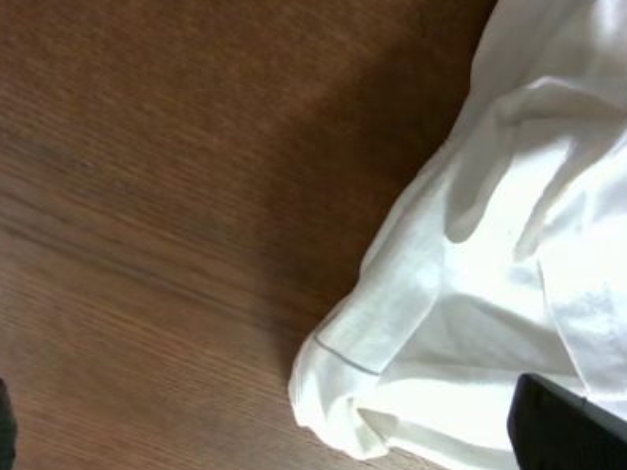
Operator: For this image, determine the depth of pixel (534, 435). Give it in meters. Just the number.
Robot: 0.092
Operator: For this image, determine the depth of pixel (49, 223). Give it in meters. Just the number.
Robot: 0.174
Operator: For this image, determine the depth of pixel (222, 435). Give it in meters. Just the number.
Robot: 0.206
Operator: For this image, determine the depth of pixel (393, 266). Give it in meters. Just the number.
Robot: 0.169
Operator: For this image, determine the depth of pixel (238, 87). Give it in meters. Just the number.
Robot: 0.172
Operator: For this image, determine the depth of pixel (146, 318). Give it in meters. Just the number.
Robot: 0.188
